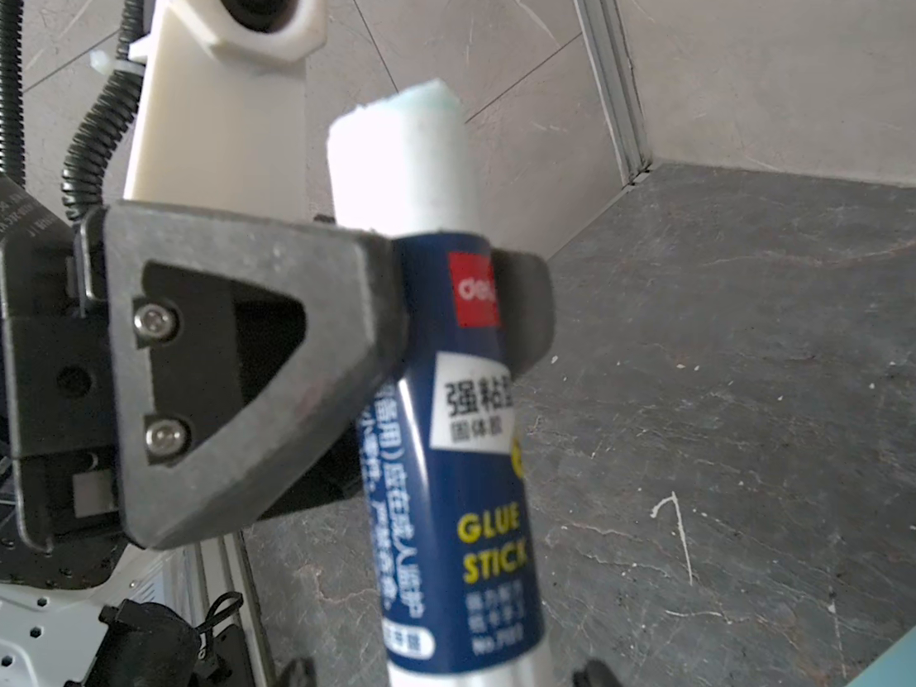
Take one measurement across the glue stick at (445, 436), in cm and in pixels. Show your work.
True span ≈ 2.2 cm
Opposite edges: (359, 448), (516, 428)
Span in pixels = √((516 − 359)² + (448 − 428)²) = 158 px
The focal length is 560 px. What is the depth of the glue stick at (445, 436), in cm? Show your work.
Depth = focal length × true span / span in pixels = 560 × 2.2 / 158 = 7.8 cm
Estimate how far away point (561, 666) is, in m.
0.370
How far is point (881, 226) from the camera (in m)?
0.502
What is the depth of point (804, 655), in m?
0.313
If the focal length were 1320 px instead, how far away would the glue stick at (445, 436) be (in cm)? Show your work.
Depth = focal length × true span / span in pixels = 1320 × 2.2 / 158 = 18.4 cm
